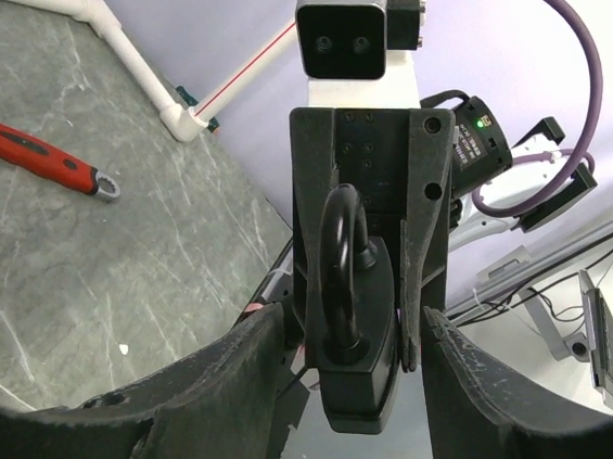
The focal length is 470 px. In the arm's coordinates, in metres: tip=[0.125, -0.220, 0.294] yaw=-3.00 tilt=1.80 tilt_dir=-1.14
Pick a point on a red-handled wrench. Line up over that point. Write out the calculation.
Red-handled wrench: at (32, 154)
Going straight down, the gripper lands at: (351, 316)
Gap right in the picture ≈ -0.157 m
Gap up in the picture ≈ 0.287 m
Picture right, in the arm's axes = (cos(yaw), sin(yaw)) = (cos(-3.00), sin(-3.00)) = (-0.990, -0.141)
Picture up, in the arm's axes = (-sin(yaw), cos(yaw)) = (0.141, -0.990)
Move = gap right × picture right + gap up × picture up = -0.157 × (-0.990, -0.141) + 0.287 × (0.141, -0.990) = (0.196, -0.262) m
Goal = tip + move = (0.125, -0.220) + (0.196, -0.262) = (0.321, -0.482) m
Distance to move = √(0.196² + (-0.262)²) = 0.327 m
Lined up before moving (within 0.02 m)? 0.327 ≥ 0.02, so no
